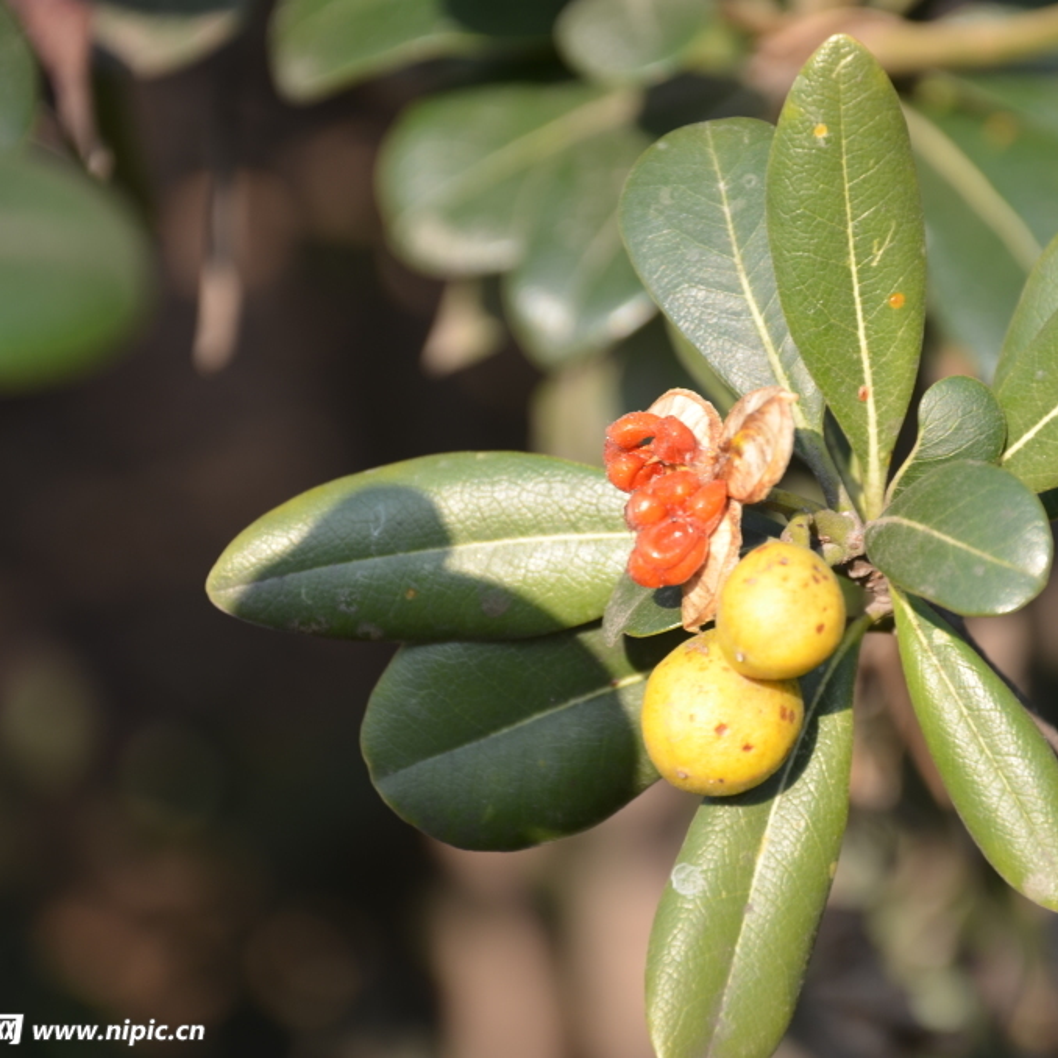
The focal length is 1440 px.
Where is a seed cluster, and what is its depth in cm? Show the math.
Pixel: (663, 497)
Edge pixels: (643, 411), (682, 582)
Span in the image = √((682 - 643)² + (582 - 411)²) = 175 px
Physical span ≈ 1.6 cm
Distance = focal length · physical span / span in the image = 1440 · 1.6 / 175 = 13.2 cm
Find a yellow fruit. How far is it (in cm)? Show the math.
Pixel: (717, 721)
Edge pixels: (648, 690), (790, 752)
Span in the image = √((790 - 648)² + (752 - 690)²) = 155 px
Physical span ≈ 1.4 cm
Distance = focal length · physical span / span in the image = 1440 · 1.4 / 155 = 13.0 cm
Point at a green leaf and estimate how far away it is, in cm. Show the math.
Pixel: (849, 247)
Edge pixels: (829, 41), (873, 515)
Span in the image = √((873 - 829)² + (515 - 41)²) = 476 px
Physical span ≈ 4.5 cm
Distance = focal length · physical span / span in the image = 1440 · 4.5 / 476 = 13.6 cm
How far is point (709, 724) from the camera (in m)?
0.126
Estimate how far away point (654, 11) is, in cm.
18.8
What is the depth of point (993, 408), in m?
0.135
